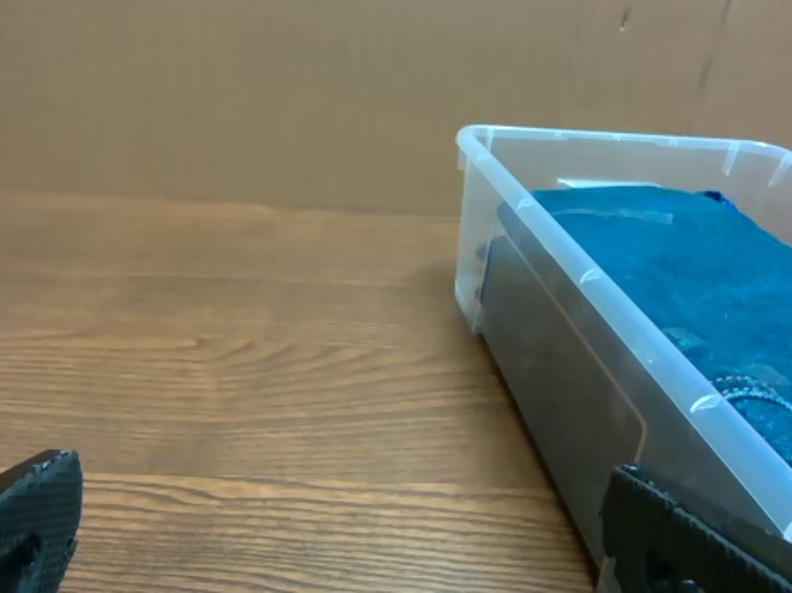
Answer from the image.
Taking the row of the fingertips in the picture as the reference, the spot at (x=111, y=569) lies below it.
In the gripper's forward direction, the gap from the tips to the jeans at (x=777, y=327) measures 14.9 centimeters.
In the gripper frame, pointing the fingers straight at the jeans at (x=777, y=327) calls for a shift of 19.8 centimeters right and 5.6 centimeters down.
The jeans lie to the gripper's right.
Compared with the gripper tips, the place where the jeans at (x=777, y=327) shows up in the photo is higher.
